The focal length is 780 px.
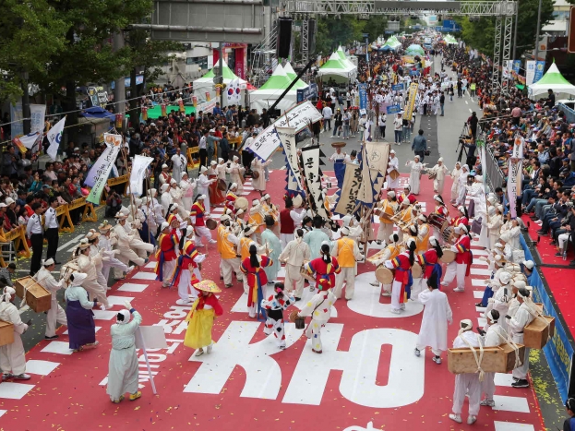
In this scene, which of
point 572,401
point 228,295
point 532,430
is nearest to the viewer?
point 572,401

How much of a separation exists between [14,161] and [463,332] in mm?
15298

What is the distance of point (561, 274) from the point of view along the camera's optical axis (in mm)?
15995

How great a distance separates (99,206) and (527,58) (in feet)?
151

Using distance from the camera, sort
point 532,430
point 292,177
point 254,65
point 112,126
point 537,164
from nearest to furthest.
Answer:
point 532,430 → point 292,177 → point 537,164 → point 112,126 → point 254,65

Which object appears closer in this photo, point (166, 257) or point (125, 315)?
point (125, 315)

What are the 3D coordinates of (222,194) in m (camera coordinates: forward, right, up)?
(23.54, -1.94, 0.64)

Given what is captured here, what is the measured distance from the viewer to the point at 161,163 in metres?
24.8

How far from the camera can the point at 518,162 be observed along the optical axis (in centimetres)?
1917

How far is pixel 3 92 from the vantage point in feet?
65.9

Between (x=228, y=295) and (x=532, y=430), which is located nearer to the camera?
(x=532, y=430)

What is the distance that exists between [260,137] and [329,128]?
18346 millimetres

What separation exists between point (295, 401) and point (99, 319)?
4775mm

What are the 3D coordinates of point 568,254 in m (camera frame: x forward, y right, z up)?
(17.54, 6.29, -0.87)

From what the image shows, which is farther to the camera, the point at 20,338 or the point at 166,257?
the point at 166,257

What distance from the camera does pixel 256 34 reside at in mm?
31634

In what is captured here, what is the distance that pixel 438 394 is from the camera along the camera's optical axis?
11.6 m

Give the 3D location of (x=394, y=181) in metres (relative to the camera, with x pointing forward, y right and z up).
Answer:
(25.48, 3.48, 1.11)

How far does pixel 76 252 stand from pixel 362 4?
133 feet

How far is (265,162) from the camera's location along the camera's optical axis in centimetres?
2497

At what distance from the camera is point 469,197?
2332 centimetres

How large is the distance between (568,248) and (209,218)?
327 inches

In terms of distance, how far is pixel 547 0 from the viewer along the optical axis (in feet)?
190
